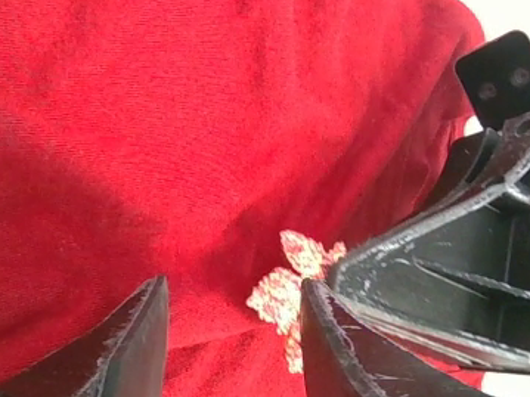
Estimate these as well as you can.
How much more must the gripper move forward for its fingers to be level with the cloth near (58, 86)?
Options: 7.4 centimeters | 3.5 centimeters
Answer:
3.5 centimeters
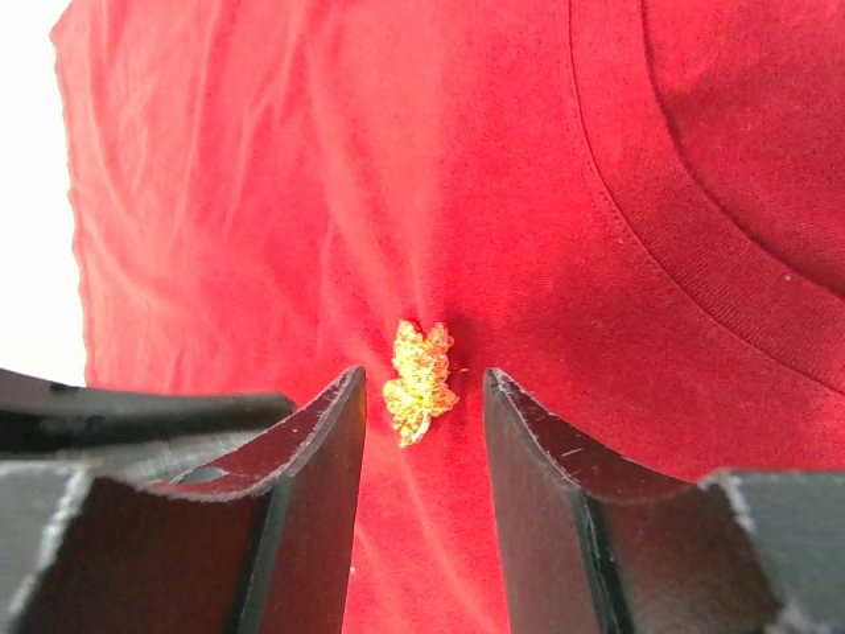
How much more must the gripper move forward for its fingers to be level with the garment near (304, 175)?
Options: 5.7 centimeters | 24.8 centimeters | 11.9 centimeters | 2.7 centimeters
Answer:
11.9 centimeters
